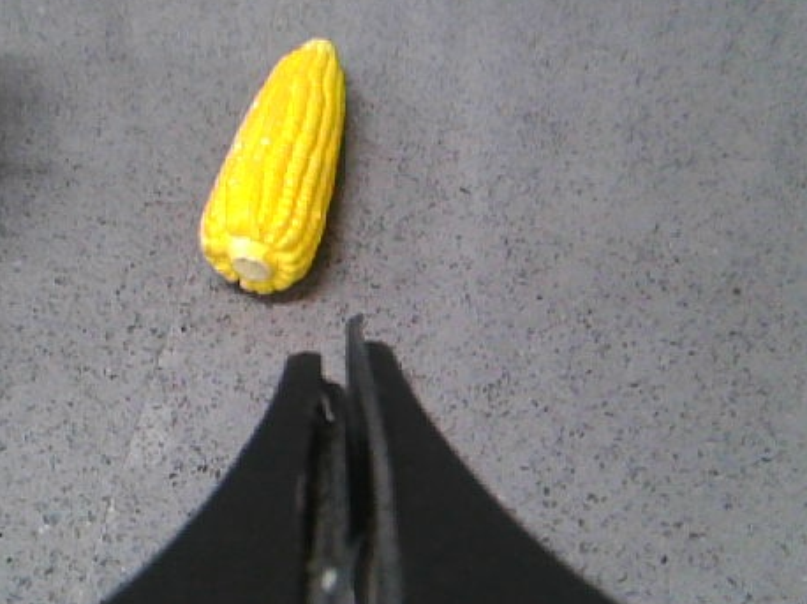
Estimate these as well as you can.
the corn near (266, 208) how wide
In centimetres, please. 5.0 cm
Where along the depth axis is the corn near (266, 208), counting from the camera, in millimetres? 356 mm
